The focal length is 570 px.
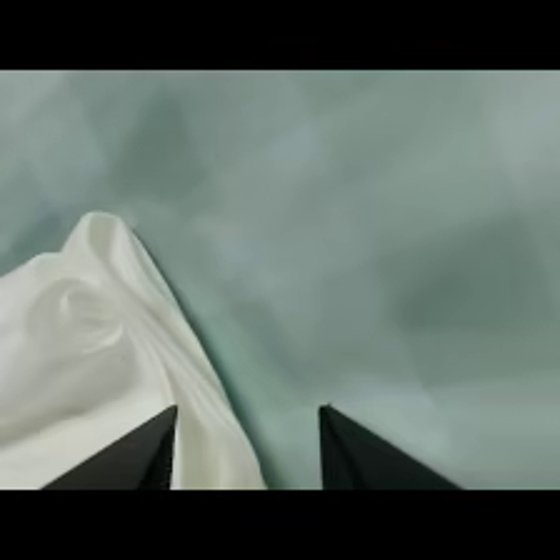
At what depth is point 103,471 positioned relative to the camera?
0.455ft

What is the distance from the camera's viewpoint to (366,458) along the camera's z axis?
0.493 ft

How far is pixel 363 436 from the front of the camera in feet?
0.549

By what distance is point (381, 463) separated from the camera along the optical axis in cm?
14.6

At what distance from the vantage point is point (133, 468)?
0.466 feet

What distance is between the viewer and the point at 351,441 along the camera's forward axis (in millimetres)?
163

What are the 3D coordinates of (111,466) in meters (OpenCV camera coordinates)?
(-0.033, 0.038, 0.141)

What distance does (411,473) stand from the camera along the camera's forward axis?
14.0 cm

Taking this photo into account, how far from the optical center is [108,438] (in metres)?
0.312

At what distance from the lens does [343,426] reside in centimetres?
17.5
